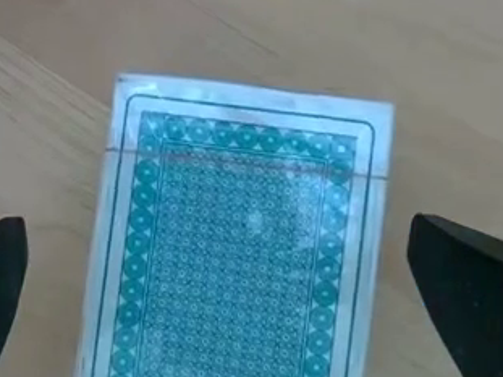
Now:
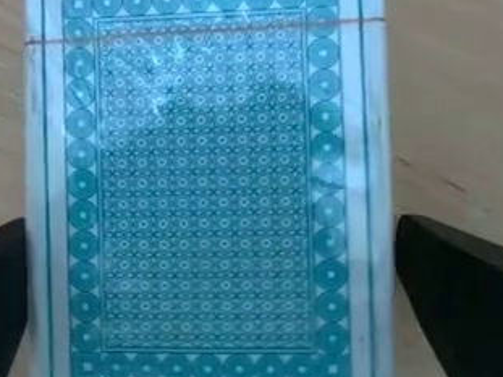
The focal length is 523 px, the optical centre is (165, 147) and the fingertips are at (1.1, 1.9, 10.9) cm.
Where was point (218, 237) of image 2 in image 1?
[234, 324]
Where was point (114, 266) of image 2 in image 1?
[149, 334]
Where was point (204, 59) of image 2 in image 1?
[244, 185]
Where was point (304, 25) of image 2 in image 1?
[325, 172]
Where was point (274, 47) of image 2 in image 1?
[299, 186]
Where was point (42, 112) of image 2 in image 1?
[112, 205]
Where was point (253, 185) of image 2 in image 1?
[267, 288]
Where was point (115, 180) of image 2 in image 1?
[161, 268]
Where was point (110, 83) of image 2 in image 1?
[168, 191]
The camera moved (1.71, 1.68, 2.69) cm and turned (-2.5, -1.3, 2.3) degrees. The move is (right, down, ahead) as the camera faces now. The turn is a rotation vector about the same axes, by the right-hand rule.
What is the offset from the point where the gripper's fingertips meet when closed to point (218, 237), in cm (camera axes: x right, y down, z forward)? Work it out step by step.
In image 1: (234, 324)
Lens distortion: small
With the camera's turn undone = (234, 324) rotated by (2.5, 1.3, -2.3) degrees = (252, 296)
Shift in y = 296 − 237 = 59 px
Pixels from centre = 296 − 147 = 149 px
Depth = (focal length × move down − pixels from centre × move ahead) / shift = (523 × 1.68 − 149 × 2.69) / 59 = (878.64 − 400.81) / 59 = 477.83 / 59 = 8.1 cm
Right of the camera = (x − centre x) × depth / focal length = (218 − 165) × 8.1 / 523 = 0.8 cm
Down from the camera = (y − centre y) × depth / focal length = (237 − 147) × 8.1 / 523 = 1.4 cm
From the fingertips = (right, down, depth) − fingertips = (0.8, 1.4, 8.1) − (1.1, 1.9, 10.9) = (-0.3, -0.5, -2.8) cm
Between the fingers? maybe
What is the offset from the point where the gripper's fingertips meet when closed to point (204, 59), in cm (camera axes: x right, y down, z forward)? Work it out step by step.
In image 1: (244, 185)
Lens distortion: small
With the camera's turn undone = (244, 185) rotated by (2.5, 1.3, -2.3) degrees = (257, 159)
Shift in y = 159 − 59 = 100 px
Pixels from centre = 159 − 147 = 12 px
Depth = (focal length × move down − pixels from centre × move ahead) / shift = (523 × 1.68 − 12 × 2.69) / 100 = (878.64 − 32.28) / 100 = 846.36 / 100 = 8.5 cm
Right of the camera = (x − centre x) × depth / focal length = (204 − 165) × 8.5 / 523 = 0.6 cm
Down from the camera = (y − centre y) × depth / focal length = (59 − 147) × 8.5 / 523 = -1.4 cm
From the fingertips = (right, down, depth) − fingertips = (0.6, -1.4, 8.5) − (1.1, 1.9, 10.9) = (-0.5, -3.3, -2.4) cm
Between the fingers? no
